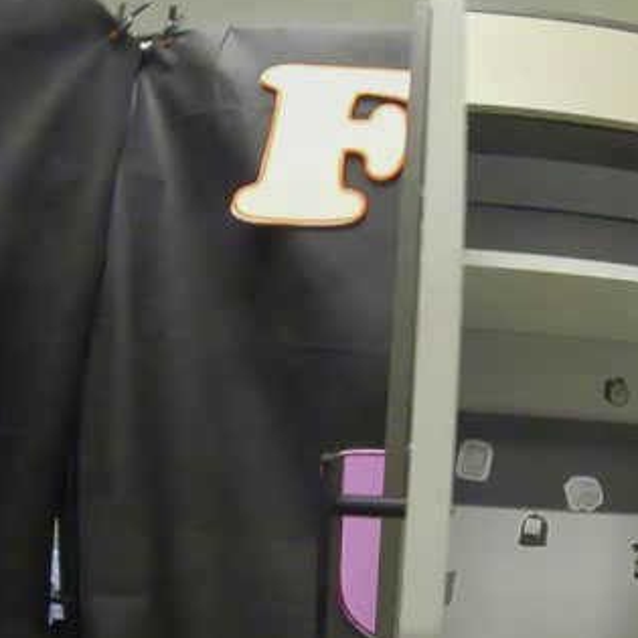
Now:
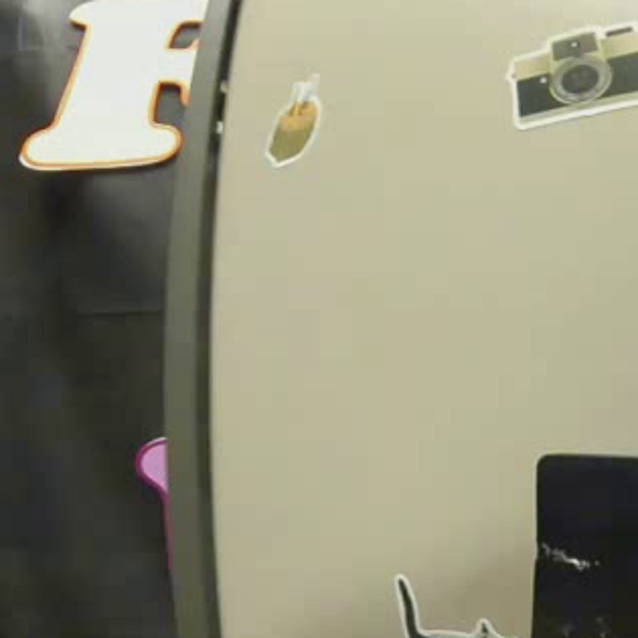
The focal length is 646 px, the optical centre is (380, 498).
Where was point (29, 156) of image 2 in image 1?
[238, 208]
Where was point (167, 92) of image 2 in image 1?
[351, 159]
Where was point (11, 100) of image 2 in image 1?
[214, 152]
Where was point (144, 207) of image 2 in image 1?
[337, 261]
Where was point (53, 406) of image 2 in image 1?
[254, 418]
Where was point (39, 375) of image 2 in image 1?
[244, 393]
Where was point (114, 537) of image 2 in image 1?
[288, 532]
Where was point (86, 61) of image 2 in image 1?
[280, 125]
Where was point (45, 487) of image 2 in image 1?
[241, 483]
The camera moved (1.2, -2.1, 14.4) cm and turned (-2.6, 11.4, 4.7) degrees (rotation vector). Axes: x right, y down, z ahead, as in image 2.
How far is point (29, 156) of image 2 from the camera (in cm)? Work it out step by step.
Match in image 1: (238, 208)
Lens distortion: too large to triangulate
Depth by eye ≈ 51.3 cm
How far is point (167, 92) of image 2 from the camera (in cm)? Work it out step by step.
Match in image 1: (351, 159)
Lens distortion: too large to triangulate
Depth by eye ≈ 53.9 cm
